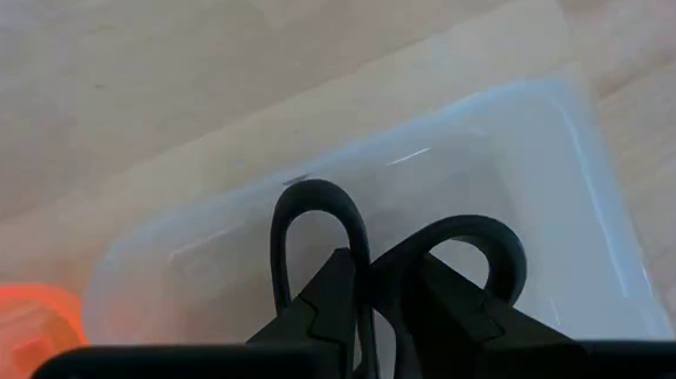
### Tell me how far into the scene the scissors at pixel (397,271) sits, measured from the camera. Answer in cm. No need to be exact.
The depth is 9 centimetres.

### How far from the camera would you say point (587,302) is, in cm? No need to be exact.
That's 13 centimetres.

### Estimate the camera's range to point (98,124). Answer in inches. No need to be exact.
4 inches or so.

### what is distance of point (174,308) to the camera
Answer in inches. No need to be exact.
It's 4 inches away.

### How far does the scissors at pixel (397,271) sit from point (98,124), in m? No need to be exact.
Looks like 0.09 metres.

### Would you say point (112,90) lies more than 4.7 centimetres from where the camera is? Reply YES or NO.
YES

